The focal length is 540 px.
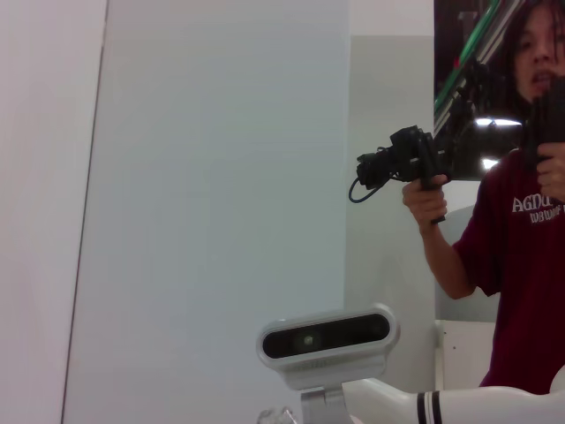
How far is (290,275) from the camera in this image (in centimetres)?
78.8

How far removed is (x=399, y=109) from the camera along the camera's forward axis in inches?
76.20

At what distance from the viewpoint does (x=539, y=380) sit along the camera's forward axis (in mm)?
995

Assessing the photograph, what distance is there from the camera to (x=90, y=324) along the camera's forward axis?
0.756 m

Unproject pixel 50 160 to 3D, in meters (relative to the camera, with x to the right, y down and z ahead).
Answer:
(-0.290, -0.069, 0.698)

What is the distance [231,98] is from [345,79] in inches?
7.30

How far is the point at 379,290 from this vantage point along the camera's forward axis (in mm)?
1874

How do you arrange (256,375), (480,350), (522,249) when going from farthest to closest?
(480,350)
(522,249)
(256,375)

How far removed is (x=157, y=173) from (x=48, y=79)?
0.195 m

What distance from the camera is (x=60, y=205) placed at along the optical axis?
721 millimetres

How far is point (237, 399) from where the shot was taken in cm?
74.8

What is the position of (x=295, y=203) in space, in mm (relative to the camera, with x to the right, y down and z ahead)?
(28, -16, 811)

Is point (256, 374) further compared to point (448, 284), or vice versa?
point (448, 284)

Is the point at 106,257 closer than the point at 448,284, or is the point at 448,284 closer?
the point at 106,257

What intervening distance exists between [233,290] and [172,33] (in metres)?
0.415

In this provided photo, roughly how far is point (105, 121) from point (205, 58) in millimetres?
182

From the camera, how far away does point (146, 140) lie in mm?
815

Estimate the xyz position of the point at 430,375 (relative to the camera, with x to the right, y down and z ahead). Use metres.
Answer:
(0.510, 0.537, 1.799)

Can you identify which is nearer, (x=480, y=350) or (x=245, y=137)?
(x=245, y=137)

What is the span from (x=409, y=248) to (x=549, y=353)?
3.005 feet

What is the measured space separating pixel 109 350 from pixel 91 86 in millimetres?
386

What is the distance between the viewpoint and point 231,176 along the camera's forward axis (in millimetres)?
813

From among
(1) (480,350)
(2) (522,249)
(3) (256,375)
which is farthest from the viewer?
(1) (480,350)
